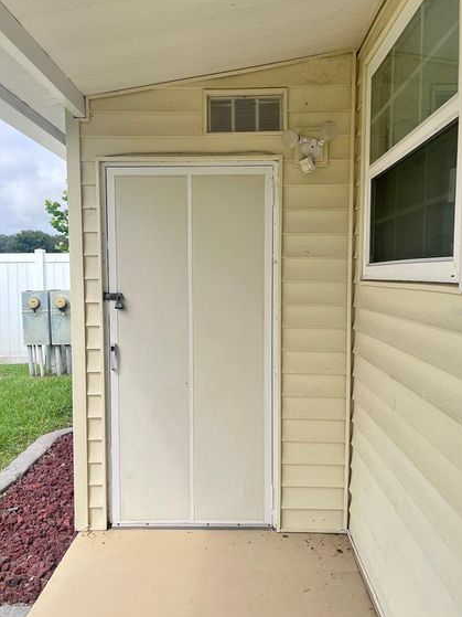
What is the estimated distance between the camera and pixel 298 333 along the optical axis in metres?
2.32

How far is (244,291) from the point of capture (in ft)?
7.64

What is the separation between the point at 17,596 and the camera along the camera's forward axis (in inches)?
75.1

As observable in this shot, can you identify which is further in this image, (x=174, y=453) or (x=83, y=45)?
(x=174, y=453)

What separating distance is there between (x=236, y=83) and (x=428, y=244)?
149 centimetres

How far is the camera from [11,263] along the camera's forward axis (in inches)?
226

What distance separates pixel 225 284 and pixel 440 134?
1.31m

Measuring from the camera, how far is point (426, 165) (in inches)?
57.2

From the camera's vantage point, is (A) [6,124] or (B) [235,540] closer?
(B) [235,540]

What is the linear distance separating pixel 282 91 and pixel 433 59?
101 centimetres

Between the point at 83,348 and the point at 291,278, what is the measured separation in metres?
1.28

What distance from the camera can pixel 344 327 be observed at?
90.3 inches

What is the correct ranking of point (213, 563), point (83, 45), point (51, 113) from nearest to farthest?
point (83, 45)
point (213, 563)
point (51, 113)

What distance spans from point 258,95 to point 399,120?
2.90ft

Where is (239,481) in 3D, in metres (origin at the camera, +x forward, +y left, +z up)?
(2.38, -0.05, -1.03)

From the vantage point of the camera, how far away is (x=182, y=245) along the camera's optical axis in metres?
2.32

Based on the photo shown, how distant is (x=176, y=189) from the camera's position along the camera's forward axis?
2294 millimetres

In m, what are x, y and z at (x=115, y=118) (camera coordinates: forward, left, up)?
(2.28, 0.66, 1.07)

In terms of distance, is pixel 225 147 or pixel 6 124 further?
pixel 6 124

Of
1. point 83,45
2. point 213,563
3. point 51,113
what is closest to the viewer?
point 83,45

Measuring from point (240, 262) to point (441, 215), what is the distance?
46.4 inches

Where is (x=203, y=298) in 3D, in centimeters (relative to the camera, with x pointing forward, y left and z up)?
(234, 16, 6)

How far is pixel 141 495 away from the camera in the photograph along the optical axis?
2399mm
